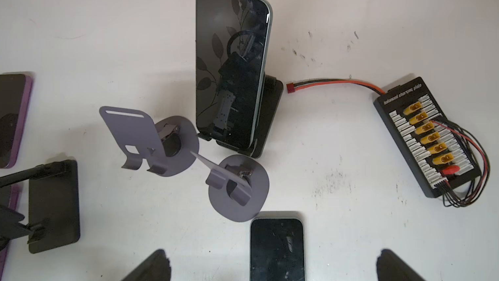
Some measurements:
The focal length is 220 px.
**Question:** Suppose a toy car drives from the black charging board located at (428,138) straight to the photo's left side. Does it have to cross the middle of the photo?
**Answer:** yes

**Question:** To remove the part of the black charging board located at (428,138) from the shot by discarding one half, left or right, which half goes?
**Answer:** right

